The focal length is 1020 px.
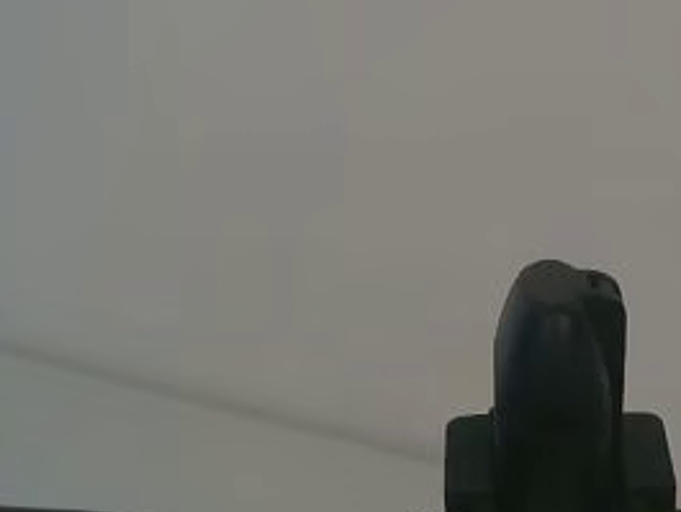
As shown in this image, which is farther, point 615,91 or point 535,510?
point 615,91

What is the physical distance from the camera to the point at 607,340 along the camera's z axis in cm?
14.4

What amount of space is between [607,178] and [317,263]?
0.187 metres

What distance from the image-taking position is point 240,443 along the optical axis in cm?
56.6

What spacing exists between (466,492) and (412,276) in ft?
1.369

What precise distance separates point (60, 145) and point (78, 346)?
138 millimetres

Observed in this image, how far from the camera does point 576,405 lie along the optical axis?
142mm

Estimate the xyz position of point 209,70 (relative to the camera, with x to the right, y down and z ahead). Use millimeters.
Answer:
(-72, -105, 591)

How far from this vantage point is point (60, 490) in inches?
21.46

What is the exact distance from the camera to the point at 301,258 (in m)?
0.601

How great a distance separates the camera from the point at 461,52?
0.501 m

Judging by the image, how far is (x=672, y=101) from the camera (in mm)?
452

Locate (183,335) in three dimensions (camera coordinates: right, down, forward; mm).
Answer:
(-97, 50, 666)

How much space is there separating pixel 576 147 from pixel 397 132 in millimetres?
101

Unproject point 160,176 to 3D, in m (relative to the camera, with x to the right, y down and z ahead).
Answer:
(-0.106, -0.048, 0.636)

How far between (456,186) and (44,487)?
262mm

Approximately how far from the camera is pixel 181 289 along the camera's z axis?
65.6 centimetres

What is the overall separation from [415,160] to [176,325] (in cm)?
21.3

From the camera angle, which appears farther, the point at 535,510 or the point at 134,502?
the point at 134,502

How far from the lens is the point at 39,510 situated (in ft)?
1.718
